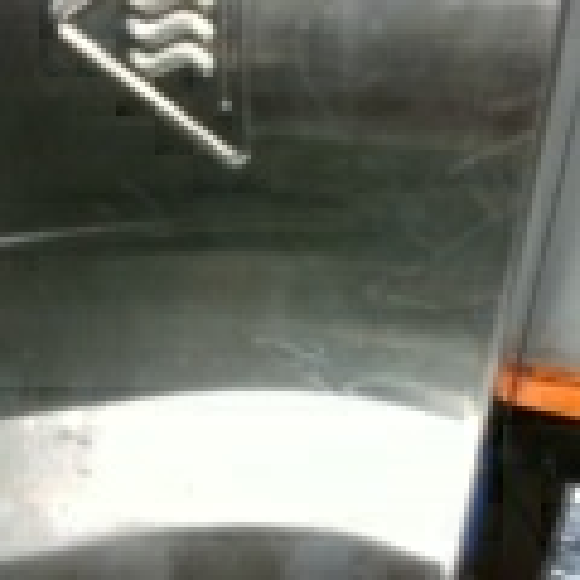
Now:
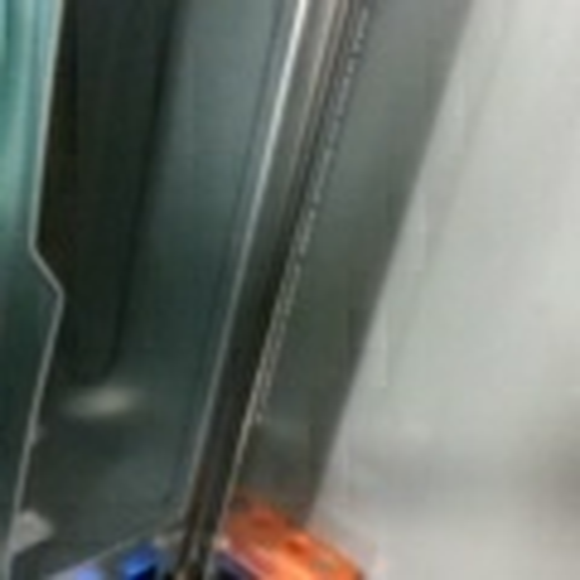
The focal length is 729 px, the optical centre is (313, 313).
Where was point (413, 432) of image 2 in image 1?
out of view
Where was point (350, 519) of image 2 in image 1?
out of view
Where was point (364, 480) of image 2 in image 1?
out of view
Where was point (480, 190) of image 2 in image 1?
out of view
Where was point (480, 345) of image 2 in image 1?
out of view
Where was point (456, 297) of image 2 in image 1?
out of view
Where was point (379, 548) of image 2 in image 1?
out of view
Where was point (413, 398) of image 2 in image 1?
out of view
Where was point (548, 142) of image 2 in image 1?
out of view
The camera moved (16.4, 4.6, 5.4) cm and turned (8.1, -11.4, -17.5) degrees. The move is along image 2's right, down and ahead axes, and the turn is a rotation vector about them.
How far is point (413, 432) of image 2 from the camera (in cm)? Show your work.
Same point in image 1: out of view, so can't triangulate
Estimated depth ≈ 21.2 cm
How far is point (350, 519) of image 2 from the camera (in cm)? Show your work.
Same point in image 1: out of view, so can't triangulate
Estimated depth ≈ 22.8 cm
